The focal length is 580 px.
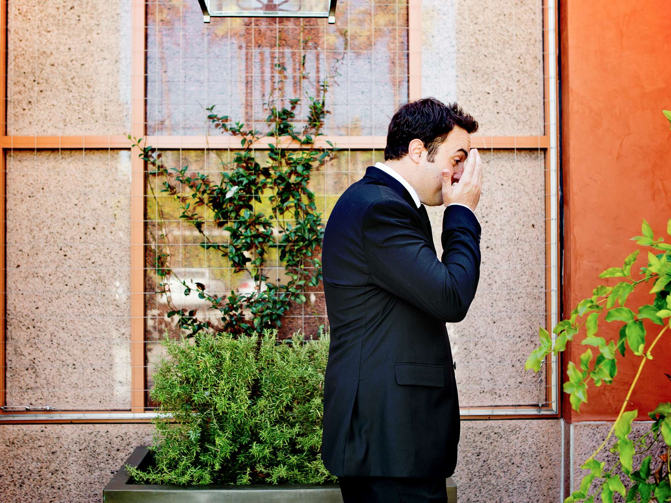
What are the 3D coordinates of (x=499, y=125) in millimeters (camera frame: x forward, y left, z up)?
(3719, -1051, 810)

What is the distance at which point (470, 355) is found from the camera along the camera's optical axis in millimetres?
3688

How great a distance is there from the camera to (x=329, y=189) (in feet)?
12.2

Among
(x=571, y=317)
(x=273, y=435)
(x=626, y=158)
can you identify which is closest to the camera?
(x=571, y=317)

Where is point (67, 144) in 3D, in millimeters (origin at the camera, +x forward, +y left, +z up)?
(3601, 1694, 674)

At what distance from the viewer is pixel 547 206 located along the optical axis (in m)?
3.70

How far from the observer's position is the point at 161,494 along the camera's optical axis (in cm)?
278

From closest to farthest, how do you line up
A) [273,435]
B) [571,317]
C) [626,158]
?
[571,317], [273,435], [626,158]

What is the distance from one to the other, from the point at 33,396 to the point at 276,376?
168 centimetres

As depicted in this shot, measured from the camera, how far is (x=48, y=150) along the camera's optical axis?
362 cm

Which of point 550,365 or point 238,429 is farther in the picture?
point 550,365

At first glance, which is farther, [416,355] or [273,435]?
[273,435]

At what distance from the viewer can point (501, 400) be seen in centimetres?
368

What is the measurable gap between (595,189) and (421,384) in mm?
2283

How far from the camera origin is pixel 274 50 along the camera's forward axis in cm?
371

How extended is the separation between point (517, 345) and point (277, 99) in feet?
7.24

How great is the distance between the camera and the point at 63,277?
142 inches

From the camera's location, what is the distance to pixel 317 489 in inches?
110

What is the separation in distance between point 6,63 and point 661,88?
4.03 metres

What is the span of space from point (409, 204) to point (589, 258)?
2.05 metres

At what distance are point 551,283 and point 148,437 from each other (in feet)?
8.82

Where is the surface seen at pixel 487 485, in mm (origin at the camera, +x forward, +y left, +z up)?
(3594, -946, -1454)

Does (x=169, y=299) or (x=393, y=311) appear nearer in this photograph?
(x=393, y=311)
